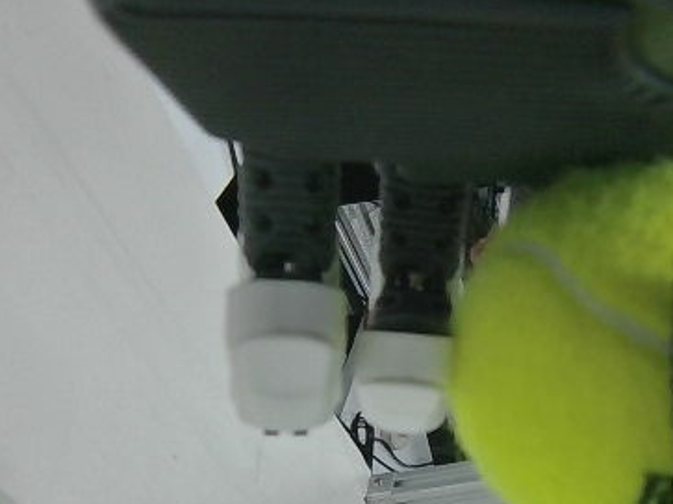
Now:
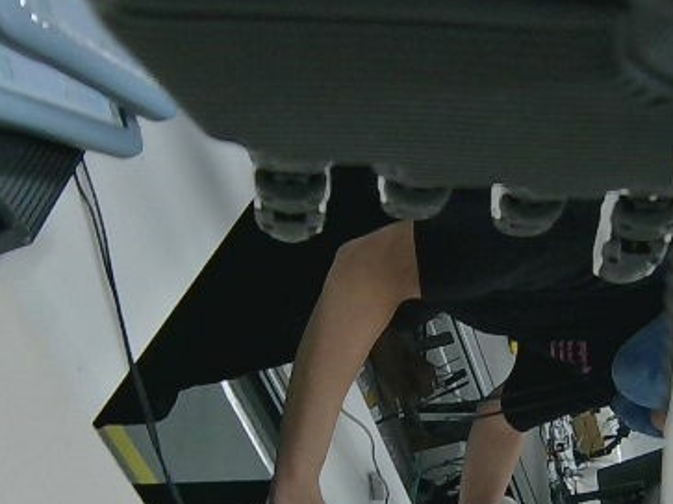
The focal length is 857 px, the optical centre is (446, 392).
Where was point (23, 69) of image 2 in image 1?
out of view
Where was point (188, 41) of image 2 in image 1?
on the gripper
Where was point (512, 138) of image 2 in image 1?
on the gripper
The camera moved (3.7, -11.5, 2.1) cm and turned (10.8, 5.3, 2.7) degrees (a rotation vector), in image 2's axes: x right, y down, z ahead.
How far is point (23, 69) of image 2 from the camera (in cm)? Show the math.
Same point in image 1: out of view, so can't triangulate
Depth by eye ≈ 54.9 cm
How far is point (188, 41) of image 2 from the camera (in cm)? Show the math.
Same point in image 1: it moves with the camera, so can't triangulate
Depth by eye ≈ 8.1 cm
